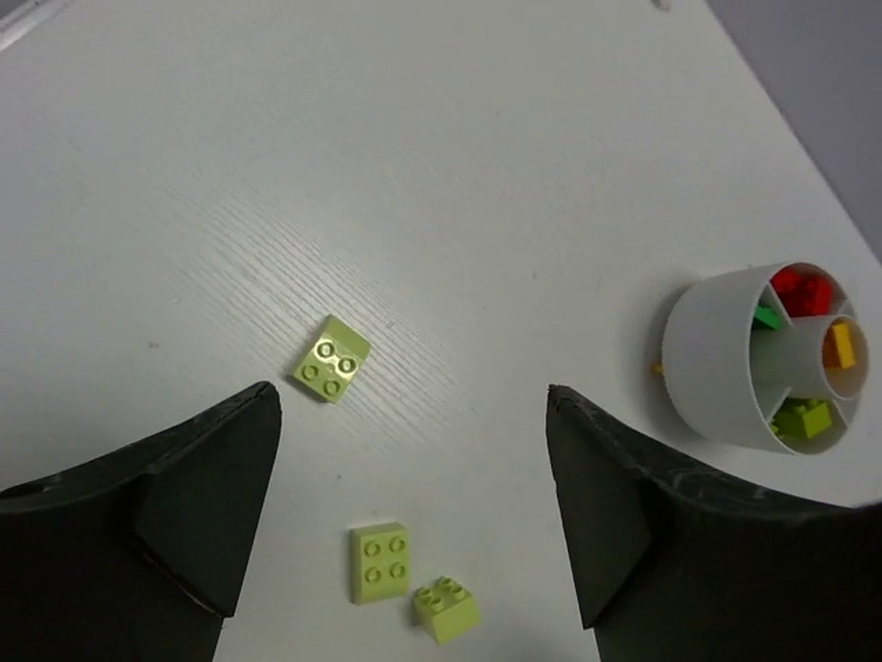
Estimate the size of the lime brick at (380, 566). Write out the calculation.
Actual size ≈ 4.5 cm
Endpoints: (379, 524), (381, 599)
Size in the image = √((381 - 379)² + (599 - 524)²) = 75 px
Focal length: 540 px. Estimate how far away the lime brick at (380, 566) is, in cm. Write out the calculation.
Depth = focal length × actual size / size in the image = 540 × 4.5 / 75 = 32.4 cm
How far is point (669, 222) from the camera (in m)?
0.483
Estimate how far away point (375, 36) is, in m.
0.372
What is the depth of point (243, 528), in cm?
12.2
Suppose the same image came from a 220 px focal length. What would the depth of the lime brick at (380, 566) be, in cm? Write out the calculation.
Depth = focal length × actual size / size in the image = 220 × 4.5 / 75 = 13.2 cm
